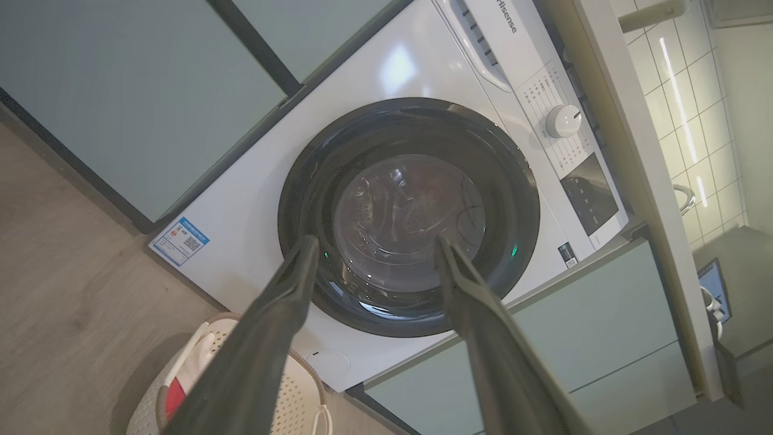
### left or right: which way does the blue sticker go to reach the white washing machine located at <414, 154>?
Right

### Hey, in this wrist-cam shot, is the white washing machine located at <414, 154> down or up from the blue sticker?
Up

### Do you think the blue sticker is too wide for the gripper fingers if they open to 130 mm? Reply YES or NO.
NO

